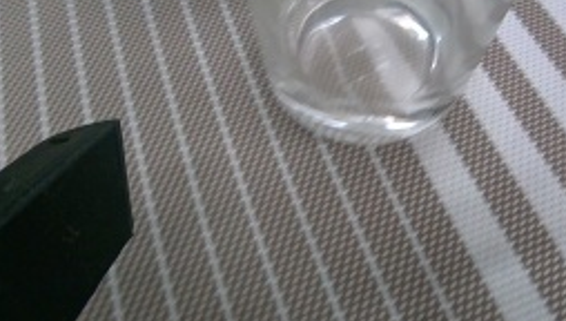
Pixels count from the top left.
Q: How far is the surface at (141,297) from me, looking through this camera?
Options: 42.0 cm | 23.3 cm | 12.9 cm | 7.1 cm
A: 12.9 cm
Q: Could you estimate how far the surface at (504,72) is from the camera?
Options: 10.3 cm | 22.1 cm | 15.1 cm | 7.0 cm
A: 15.1 cm
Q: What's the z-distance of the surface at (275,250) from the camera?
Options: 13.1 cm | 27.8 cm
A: 13.1 cm
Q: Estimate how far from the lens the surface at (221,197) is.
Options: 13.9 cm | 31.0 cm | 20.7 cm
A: 13.9 cm
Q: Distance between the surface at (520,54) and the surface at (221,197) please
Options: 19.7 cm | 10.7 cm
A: 10.7 cm
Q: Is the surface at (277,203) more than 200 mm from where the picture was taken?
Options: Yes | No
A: No
